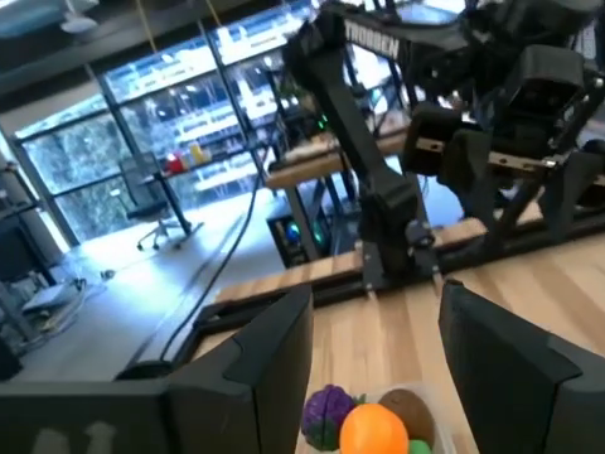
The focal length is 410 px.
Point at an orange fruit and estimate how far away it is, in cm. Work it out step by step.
Position in the image: (372, 433)
Endpoints: (342, 428), (405, 428)
Size in pixels = 405 - 342 = 63 px
Real size: about 4.9 cm
Distance from the camera = focal length * real size / size in pixels = 410 * 4.9 / 63 = 31.9 cm
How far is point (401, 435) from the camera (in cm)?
31.6
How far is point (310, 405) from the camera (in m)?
0.357
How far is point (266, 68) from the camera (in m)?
4.191
